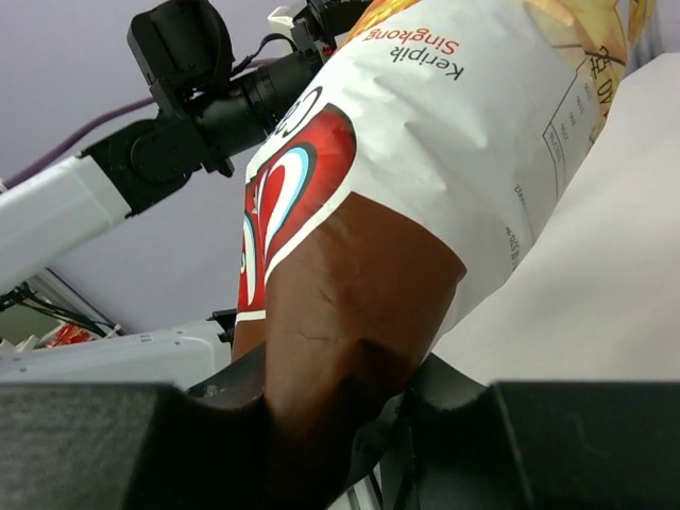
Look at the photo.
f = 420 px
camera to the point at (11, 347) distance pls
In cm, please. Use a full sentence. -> The point at (11, 347) has a depth from the camera of 111.1 centimetres.
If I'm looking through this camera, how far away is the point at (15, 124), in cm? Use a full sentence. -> Looking through the camera, the point at (15, 124) is about 54.8 centimetres away.
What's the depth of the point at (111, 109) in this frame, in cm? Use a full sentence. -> The camera is separated from the point at (111, 109) by 56.7 centimetres.
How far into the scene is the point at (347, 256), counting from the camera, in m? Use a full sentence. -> Along the camera's viewing axis, the point at (347, 256) is 0.080 metres out.
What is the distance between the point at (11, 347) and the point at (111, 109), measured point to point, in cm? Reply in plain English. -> Straight-line distance, the point at (11, 347) to the point at (111, 109): 91.1 centimetres.
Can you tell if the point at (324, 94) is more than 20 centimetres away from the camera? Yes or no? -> no
